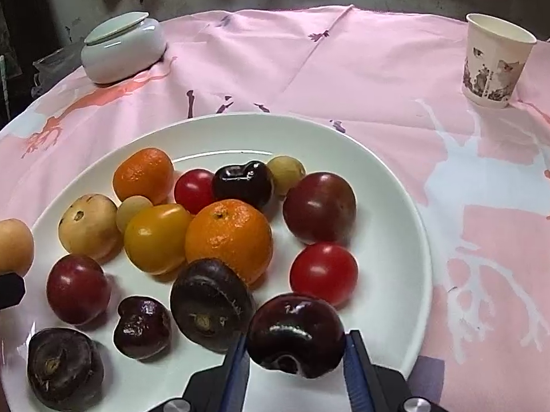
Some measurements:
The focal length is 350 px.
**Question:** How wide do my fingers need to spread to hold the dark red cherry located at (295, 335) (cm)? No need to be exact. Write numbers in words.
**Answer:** three centimetres

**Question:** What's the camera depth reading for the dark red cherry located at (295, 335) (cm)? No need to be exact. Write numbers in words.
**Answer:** eleven centimetres

